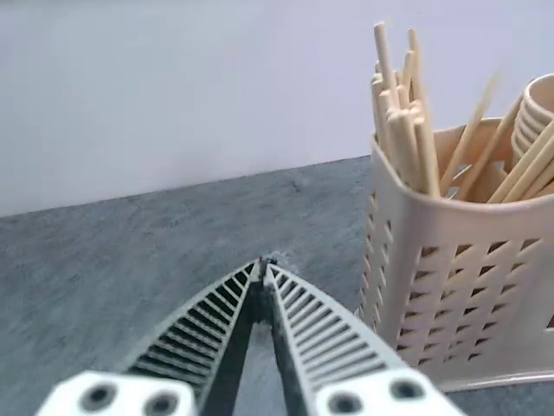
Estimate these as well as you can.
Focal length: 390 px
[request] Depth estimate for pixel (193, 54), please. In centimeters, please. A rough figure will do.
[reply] 40
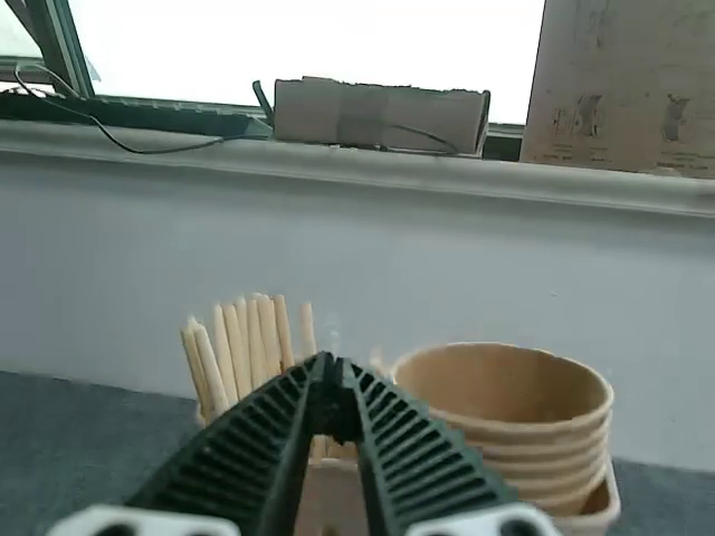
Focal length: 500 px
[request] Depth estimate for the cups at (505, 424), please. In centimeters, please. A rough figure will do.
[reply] 14
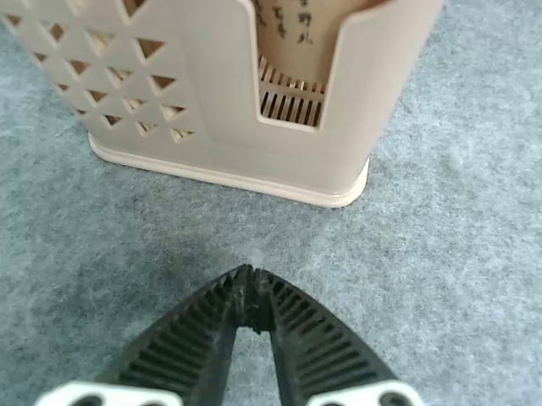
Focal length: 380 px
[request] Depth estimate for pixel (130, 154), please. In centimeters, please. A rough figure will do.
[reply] 19
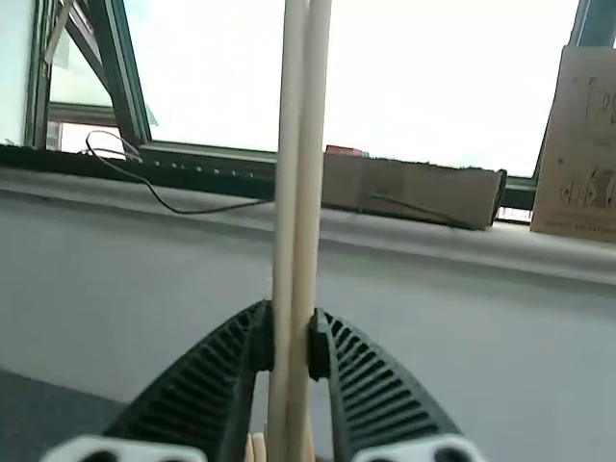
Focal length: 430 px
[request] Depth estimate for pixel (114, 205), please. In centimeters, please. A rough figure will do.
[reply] 49
